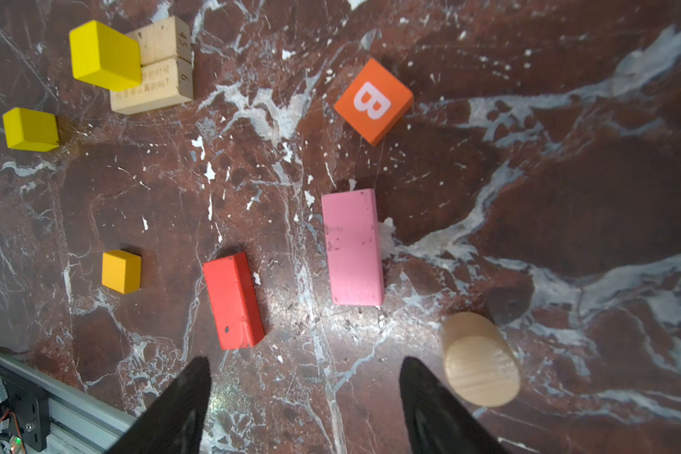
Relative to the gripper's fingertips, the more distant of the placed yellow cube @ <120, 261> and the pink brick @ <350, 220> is the placed yellow cube.
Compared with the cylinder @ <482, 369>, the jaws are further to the left in the image.
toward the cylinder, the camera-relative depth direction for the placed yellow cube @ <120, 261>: closer
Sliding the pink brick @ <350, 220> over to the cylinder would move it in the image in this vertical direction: down.
